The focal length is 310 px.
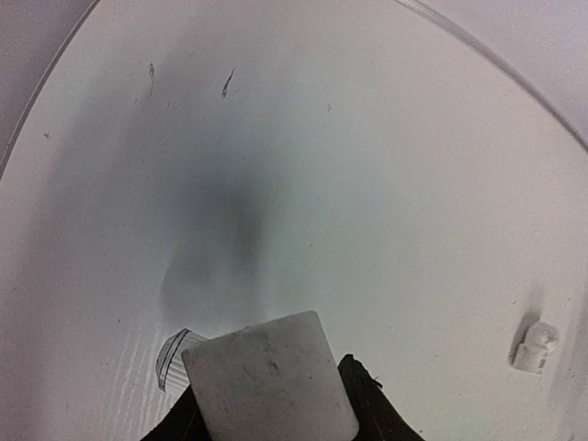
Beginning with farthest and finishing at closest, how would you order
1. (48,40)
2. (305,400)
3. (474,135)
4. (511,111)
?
(511,111) > (474,135) > (48,40) > (305,400)

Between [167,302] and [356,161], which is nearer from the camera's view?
[167,302]

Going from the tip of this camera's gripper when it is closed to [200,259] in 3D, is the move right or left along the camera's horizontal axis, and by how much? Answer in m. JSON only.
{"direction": "left", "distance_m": 0.060}

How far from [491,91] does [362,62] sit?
0.587ft

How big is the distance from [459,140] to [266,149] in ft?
0.633

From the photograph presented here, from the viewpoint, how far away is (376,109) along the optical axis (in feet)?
0.832

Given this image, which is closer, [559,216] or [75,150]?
[75,150]

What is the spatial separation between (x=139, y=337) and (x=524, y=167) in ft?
1.389

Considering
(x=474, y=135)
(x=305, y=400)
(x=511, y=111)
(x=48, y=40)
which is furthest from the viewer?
(x=511, y=111)

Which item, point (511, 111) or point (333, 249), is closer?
point (333, 249)

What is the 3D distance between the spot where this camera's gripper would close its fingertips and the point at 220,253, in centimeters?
13.1

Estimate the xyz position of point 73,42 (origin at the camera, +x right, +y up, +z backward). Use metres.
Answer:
(-0.189, 0.153, -0.204)

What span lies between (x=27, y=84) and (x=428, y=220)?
370 mm

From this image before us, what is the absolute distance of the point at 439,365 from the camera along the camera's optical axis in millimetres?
240

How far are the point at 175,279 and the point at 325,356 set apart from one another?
16.0 centimetres

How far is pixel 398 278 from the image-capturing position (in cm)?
24.0

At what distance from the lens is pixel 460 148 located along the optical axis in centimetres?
27.1

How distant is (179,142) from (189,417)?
0.193 metres

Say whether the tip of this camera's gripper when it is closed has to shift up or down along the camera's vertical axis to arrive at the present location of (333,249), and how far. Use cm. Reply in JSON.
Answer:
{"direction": "up", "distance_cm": 2.6}

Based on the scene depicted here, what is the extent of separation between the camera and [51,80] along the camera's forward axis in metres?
0.197

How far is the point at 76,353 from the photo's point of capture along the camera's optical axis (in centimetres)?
18.1

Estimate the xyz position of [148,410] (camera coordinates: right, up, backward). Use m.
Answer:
(-0.103, -0.146, -0.187)

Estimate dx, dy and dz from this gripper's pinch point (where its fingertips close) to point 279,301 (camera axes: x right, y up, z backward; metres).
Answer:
(-0.005, -0.010, -0.124)

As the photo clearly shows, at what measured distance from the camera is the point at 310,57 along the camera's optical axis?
0.247m

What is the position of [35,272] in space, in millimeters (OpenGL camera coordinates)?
(-189, -43, -181)

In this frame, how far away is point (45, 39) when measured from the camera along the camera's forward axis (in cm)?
18.5

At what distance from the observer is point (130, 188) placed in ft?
0.671
